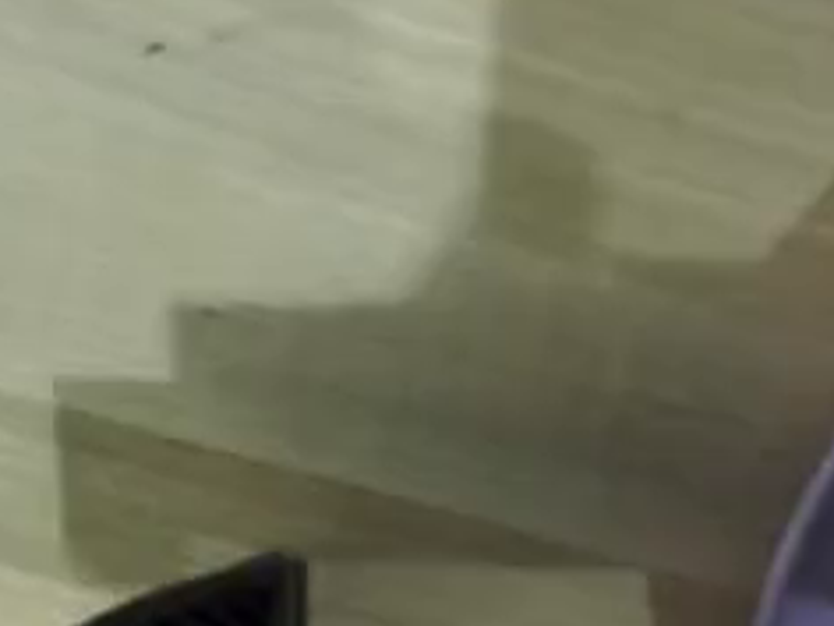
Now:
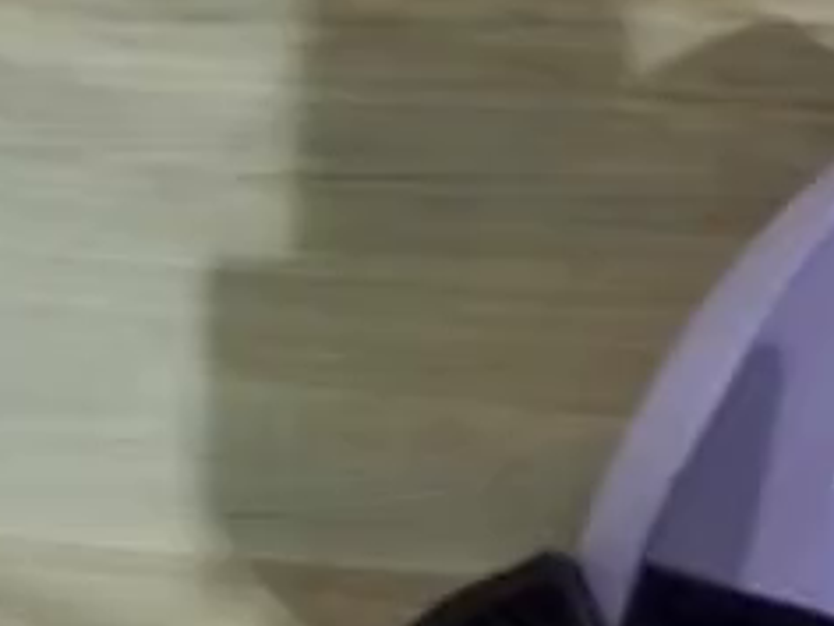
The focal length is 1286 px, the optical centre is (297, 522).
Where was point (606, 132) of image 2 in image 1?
out of view
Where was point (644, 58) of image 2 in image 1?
out of view
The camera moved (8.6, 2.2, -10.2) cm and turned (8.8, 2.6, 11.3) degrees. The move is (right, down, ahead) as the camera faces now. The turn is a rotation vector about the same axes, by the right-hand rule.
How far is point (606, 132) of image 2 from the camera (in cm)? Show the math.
Same point in image 1: out of view, so can't triangulate
Depth by eye ≈ 28.5 cm
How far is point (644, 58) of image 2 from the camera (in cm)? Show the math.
Same point in image 1: out of view, so can't triangulate
Depth by eye ≈ 28.0 cm
